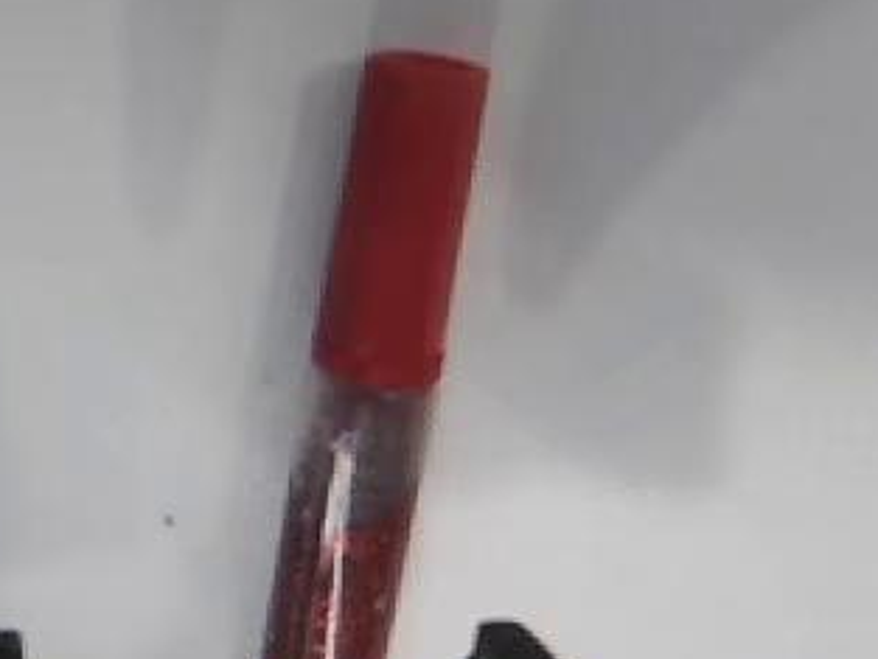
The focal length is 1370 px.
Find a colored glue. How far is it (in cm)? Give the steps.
Location: (360, 595)
Endpoints: (278, 548), (402, 569)
Span in pixels = sqrt((402 - 278)**2 + (569 - 548)**2) = 126 px
Physical span ~ 1.4 cm
Distance from the camera = focal length * physical span / span in pixels = 1370 * 1.4 / 126 = 15.2 cm
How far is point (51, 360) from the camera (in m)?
0.16
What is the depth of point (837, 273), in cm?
13.9
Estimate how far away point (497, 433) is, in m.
0.15
